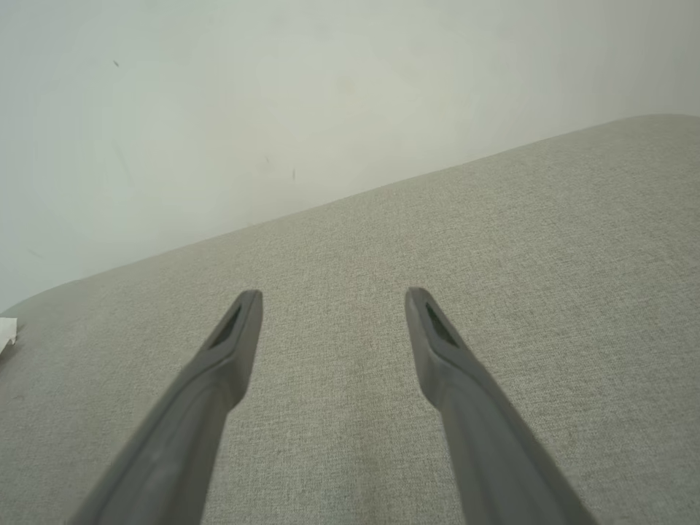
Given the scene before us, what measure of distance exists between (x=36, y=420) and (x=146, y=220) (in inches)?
18.69

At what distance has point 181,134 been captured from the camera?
23.68 inches

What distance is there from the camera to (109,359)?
1.029ft

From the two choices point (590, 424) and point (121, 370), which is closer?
point (590, 424)

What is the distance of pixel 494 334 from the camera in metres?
0.215

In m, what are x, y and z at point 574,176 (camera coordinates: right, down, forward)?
(0.207, -0.080, 0.334)

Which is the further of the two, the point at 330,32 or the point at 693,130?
the point at 330,32

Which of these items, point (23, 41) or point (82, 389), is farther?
point (23, 41)

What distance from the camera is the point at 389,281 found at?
0.282 meters

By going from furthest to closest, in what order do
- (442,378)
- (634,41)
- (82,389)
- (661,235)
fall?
(634,41) > (82,389) > (661,235) > (442,378)

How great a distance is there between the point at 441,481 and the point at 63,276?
2.942 feet

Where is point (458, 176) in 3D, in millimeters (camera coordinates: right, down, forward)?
(122, -97, 413)

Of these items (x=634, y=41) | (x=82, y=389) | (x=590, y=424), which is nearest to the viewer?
(x=590, y=424)

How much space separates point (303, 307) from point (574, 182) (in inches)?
10.41

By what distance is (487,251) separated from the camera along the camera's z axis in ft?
0.910

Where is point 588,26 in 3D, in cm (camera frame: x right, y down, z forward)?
(33.5, -33.2, 51.4)

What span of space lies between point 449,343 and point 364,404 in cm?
13.5

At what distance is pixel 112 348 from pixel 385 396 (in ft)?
0.900

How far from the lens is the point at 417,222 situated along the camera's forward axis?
0.342m

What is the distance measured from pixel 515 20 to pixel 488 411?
2.005 feet

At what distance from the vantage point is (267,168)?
63.0 cm

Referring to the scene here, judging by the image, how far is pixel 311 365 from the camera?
0.239 metres

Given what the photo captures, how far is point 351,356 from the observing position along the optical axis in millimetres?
235
